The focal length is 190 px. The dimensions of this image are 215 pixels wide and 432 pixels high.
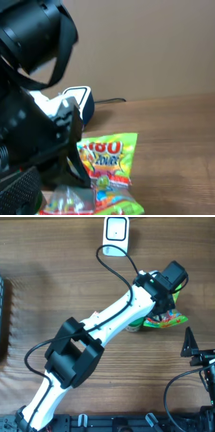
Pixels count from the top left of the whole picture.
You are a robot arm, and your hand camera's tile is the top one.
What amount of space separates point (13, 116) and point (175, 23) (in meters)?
0.482

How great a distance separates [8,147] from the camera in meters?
0.176

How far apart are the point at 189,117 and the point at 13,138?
0.415 metres

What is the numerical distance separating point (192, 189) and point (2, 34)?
30.8 cm

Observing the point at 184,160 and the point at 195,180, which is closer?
the point at 195,180

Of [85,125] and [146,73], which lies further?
[146,73]

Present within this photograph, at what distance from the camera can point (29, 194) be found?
0.091 m

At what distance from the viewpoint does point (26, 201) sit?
0.089 m

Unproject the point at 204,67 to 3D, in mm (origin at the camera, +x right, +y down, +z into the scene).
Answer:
(285, -117, 535)

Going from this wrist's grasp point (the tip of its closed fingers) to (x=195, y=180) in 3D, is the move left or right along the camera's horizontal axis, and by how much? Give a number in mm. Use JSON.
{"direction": "right", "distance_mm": 132}

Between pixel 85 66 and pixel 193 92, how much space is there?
0.348 meters

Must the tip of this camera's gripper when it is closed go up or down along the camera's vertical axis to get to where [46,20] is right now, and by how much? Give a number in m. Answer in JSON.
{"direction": "up", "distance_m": 0.104}

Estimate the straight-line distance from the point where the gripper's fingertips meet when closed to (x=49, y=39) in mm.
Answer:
132

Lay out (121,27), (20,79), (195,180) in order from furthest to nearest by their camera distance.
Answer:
(121,27)
(195,180)
(20,79)

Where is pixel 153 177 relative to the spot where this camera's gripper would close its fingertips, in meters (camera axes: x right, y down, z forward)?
(0.067, 0.087, 0.235)

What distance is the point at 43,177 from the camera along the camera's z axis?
19.2cm

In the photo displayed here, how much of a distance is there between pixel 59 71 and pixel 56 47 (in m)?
0.021

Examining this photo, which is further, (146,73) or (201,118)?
(146,73)

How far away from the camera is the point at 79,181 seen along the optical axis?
0.229m

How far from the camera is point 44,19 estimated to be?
16.0 cm

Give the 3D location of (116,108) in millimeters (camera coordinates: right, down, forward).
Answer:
(31, 5, 607)

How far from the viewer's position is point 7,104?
6.59 inches

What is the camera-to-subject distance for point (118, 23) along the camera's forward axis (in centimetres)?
53.9

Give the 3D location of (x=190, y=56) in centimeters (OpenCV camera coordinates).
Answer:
(23.9, -14.7, 53.1)

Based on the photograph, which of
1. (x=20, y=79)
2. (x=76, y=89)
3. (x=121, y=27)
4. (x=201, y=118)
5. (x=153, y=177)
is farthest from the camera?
(x=76, y=89)

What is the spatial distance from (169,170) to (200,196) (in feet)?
0.231

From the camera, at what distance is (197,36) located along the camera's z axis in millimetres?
502
